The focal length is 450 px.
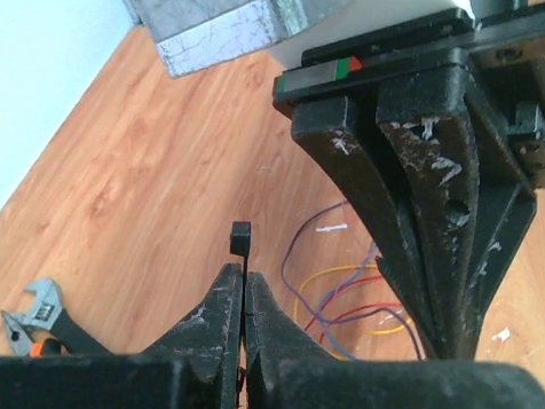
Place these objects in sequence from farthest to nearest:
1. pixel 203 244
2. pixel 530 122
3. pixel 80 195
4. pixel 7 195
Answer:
1. pixel 7 195
2. pixel 80 195
3. pixel 203 244
4. pixel 530 122

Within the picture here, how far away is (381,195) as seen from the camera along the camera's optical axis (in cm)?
14.9

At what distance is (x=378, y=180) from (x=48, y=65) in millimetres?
610

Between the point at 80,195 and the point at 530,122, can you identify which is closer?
the point at 530,122

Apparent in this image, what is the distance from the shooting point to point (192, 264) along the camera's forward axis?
38.8 centimetres

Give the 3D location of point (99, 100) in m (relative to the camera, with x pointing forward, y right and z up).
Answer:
(0.620, -0.245, 0.147)

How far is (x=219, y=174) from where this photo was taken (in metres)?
0.452

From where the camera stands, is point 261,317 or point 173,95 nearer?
point 261,317

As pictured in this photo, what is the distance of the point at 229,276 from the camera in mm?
134

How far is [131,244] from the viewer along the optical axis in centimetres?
42.5

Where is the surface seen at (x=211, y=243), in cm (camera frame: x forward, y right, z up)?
(39.8, -5.5, -3.5)

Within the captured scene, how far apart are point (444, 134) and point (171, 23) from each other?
2.88 inches

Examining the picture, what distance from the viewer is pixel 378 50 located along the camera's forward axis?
0.428 feet

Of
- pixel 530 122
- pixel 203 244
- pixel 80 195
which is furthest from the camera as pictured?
pixel 80 195

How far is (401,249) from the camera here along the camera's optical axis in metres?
0.158

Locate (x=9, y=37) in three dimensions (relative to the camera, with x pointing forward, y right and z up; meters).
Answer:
(0.555, -0.336, 0.214)

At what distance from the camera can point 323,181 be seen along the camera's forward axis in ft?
1.336

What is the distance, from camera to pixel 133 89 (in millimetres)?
609

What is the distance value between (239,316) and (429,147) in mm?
69

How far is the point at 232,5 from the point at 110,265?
0.371m

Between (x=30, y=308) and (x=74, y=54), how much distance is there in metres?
0.420

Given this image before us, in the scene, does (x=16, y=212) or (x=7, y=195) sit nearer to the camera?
(x=16, y=212)

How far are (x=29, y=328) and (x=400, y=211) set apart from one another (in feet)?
1.189
